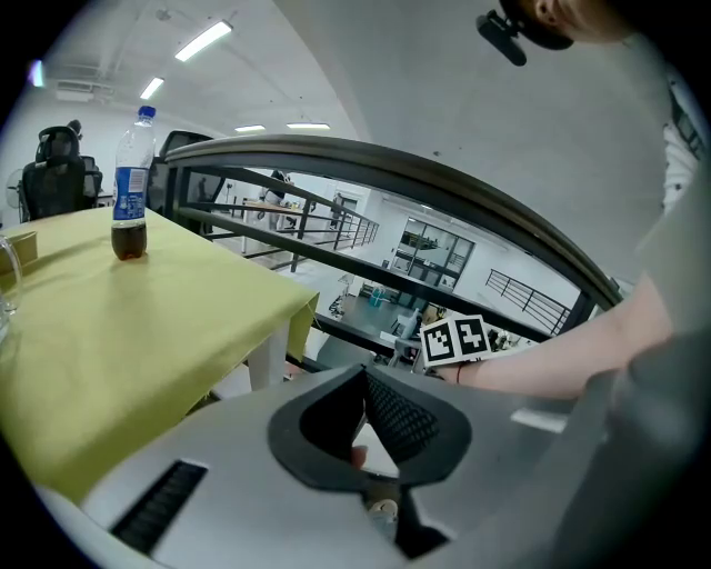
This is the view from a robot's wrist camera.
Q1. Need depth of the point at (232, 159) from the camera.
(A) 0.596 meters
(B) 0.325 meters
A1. (B) 0.325 meters

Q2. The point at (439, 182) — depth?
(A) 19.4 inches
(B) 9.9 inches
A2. (B) 9.9 inches

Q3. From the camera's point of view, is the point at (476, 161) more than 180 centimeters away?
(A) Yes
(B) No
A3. (A) Yes

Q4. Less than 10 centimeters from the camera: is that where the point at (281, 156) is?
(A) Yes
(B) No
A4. (B) No

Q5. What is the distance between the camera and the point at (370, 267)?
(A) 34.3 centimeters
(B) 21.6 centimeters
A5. (A) 34.3 centimeters

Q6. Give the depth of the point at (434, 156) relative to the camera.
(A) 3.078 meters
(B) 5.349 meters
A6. (A) 3.078 meters

